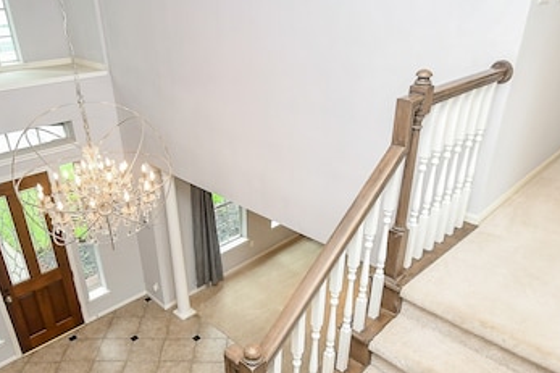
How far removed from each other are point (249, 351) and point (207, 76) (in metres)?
3.22

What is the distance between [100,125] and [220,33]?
2.55m

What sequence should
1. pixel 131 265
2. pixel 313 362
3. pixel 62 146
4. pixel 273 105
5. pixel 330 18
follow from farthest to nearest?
pixel 131 265 > pixel 62 146 > pixel 273 105 > pixel 330 18 > pixel 313 362

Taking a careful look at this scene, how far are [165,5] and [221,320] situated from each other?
4251 millimetres

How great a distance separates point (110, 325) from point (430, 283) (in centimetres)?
526

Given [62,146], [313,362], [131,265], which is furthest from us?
[131,265]

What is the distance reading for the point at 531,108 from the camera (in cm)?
305

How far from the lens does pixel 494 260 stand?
260 cm

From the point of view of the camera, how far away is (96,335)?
6174mm

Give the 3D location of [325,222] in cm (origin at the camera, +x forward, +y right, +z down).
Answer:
(389, 37, 30)

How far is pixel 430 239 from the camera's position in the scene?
8.63 feet

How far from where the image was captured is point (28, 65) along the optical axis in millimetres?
5824

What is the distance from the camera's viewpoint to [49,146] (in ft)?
18.1

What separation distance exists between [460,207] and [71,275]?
5.18 metres

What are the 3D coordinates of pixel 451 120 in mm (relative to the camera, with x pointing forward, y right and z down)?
(2374, 851, -324)

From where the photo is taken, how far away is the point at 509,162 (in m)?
3.06

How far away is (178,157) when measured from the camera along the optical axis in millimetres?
5203

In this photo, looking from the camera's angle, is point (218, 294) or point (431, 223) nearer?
point (431, 223)

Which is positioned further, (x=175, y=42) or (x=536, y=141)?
(x=175, y=42)

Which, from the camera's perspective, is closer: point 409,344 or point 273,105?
point 409,344

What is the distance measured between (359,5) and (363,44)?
24cm

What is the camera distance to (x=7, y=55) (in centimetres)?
574

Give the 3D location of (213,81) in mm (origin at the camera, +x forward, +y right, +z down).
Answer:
(4320, -611, -952)
